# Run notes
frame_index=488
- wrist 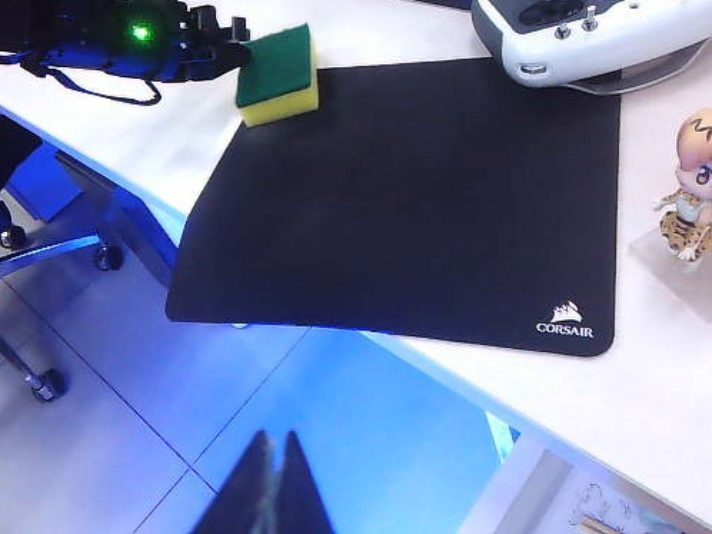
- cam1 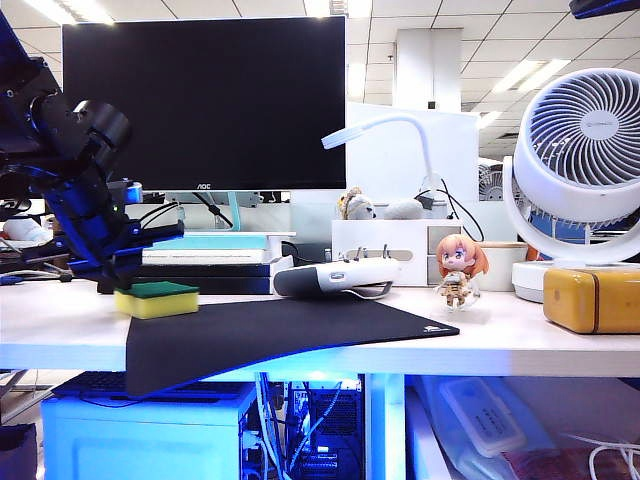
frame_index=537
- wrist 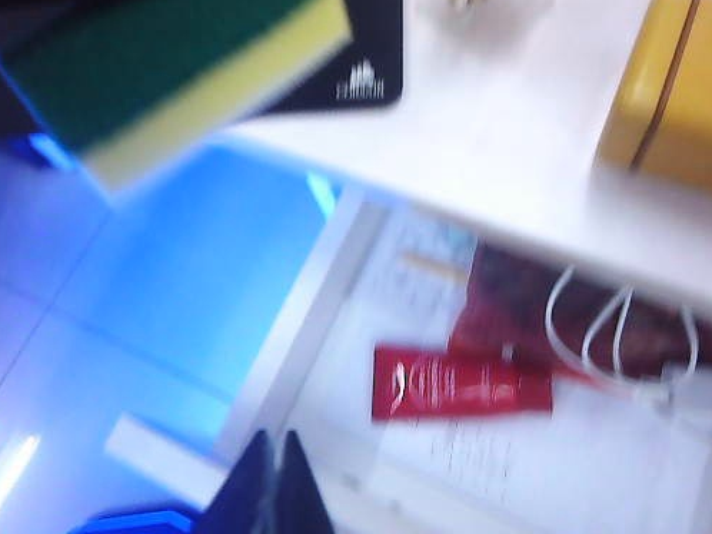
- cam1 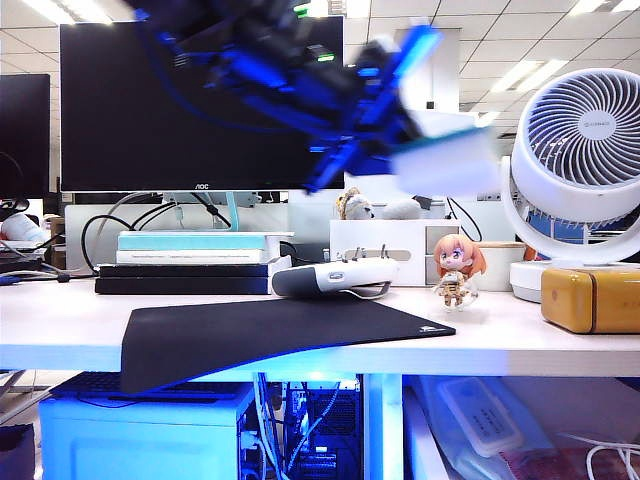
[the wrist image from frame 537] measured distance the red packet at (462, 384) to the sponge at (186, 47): 326 mm
